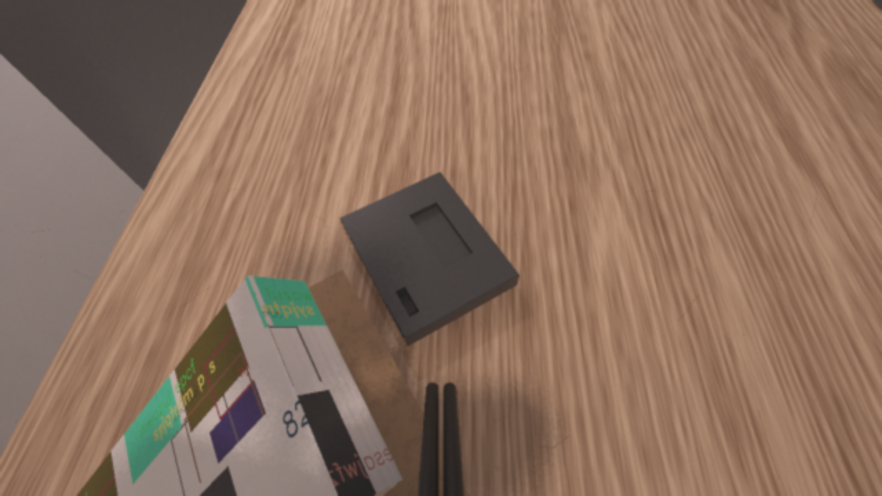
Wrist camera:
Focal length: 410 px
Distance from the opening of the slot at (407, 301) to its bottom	0.9 cm
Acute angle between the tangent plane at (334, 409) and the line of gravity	36°
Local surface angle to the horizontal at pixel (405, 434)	0°
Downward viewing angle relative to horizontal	58°
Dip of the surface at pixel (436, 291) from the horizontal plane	0°
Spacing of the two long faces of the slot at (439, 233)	1.7 cm
